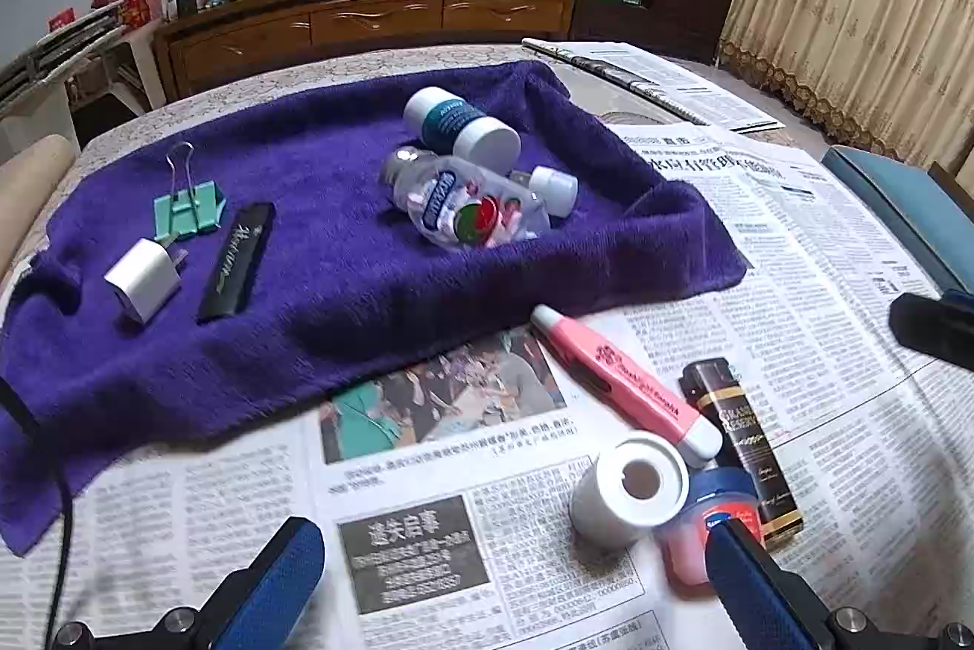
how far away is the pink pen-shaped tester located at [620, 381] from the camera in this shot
0.163 meters
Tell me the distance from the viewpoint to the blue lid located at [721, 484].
0.135 meters
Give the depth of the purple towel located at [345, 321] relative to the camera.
0.142 meters
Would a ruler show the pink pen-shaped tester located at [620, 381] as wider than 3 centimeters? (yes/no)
no
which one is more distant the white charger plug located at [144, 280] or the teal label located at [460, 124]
the teal label
